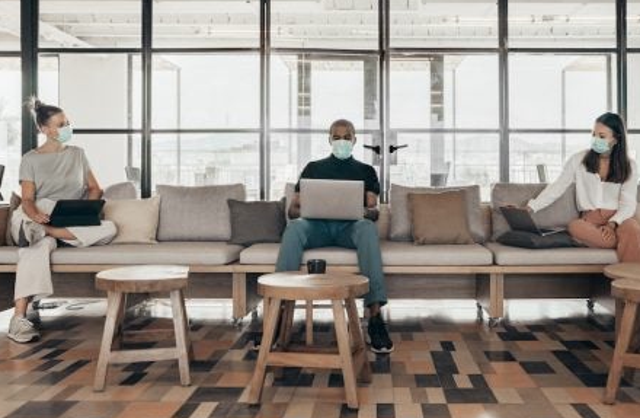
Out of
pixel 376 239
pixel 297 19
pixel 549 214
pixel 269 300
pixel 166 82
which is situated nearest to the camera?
pixel 269 300

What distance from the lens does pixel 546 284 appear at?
163 inches

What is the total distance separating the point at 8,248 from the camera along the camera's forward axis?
4.10m

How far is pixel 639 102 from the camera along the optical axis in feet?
19.8

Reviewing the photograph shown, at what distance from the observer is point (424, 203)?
14.3ft

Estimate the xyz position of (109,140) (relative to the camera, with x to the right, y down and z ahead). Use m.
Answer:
(-2.05, -0.67, 6.23)

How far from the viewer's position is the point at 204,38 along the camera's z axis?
23.3 ft

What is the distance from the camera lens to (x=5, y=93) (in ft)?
41.7

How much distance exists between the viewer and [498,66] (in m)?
5.74

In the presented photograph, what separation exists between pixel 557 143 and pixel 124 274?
17.3 ft

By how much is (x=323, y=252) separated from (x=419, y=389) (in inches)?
53.1

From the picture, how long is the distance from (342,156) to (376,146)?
1773 millimetres

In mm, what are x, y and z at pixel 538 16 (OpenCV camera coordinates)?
(2722, -2383, 7800)

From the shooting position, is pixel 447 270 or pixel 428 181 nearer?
pixel 447 270

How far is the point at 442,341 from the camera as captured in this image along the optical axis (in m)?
3.59

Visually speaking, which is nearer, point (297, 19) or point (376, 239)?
point (376, 239)

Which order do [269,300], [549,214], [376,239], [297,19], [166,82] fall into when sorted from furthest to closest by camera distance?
[297,19]
[166,82]
[549,214]
[376,239]
[269,300]

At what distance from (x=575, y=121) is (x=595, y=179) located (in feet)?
8.61

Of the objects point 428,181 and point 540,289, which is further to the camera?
point 428,181

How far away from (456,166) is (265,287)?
15.5 feet

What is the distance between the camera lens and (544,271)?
3903 mm

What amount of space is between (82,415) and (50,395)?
0.34 m

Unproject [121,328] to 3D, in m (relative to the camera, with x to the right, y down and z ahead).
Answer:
(-1.01, 0.61, 3.20)
